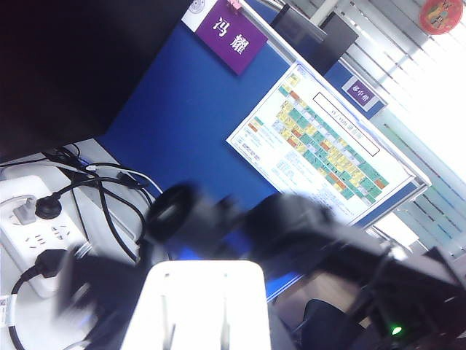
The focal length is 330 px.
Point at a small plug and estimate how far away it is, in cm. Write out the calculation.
Location: (25, 213)
Edges: (23, 204), (34, 221)
Apparent size = sqrt((34 - 23)^2 + (221 - 204)^2) = 20 px
Physical size ≈ 2.9 cm
Depth = focal length * physical size / apparent size = 330 * 2.9 / 20 = 47.9 cm
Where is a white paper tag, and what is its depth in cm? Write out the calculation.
Location: (7, 300)
Edges: (8, 295), (8, 326)
Apparent size = 326 - 295 = 31 px
Physical size ≈ 3.5 cm
Depth = focal length * physical size / apparent size = 330 * 3.5 / 31 = 37.3 cm
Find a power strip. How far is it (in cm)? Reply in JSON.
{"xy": [25, 240], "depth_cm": 45.5}
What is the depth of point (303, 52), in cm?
131.7
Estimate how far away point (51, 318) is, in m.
0.43
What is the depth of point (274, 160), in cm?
66.4
